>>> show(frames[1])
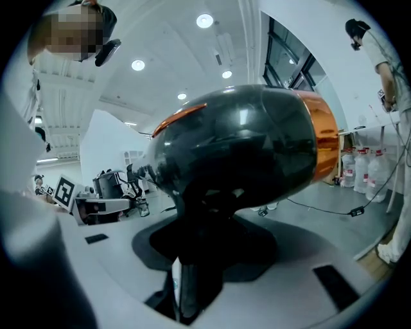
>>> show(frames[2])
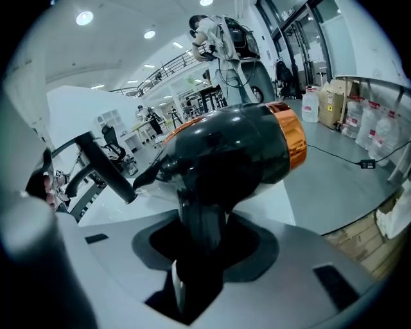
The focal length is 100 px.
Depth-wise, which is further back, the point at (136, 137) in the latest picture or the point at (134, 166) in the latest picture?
The point at (136, 137) in the latest picture, I'd say.

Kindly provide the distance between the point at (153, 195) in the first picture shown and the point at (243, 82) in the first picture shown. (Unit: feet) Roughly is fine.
About 25 ft apart.

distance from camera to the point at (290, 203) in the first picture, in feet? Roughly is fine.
3 ft, roughly.

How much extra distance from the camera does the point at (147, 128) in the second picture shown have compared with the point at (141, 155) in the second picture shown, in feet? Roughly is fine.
Depth difference is 5 ft.

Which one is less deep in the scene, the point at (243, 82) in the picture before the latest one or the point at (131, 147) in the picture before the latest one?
the point at (131, 147) in the picture before the latest one

